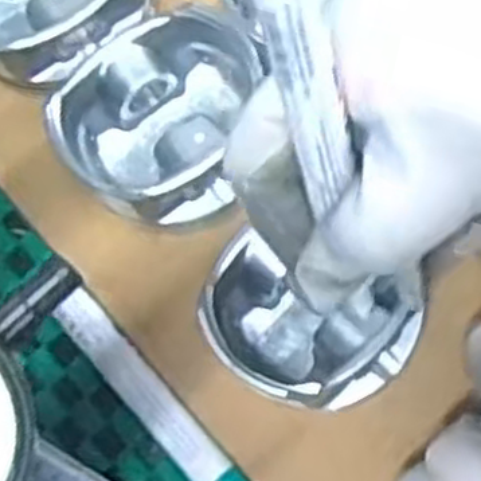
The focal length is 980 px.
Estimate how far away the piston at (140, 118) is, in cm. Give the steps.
Edge pixels: (173, 11), (173, 230)
Actual size ≈ 8.3 cm
Apparent size = 230 - 11 = 219 px
Distance from the camera = focal length · actual size / apparent size = 980 · 8.3 / 219 = 37.1 cm
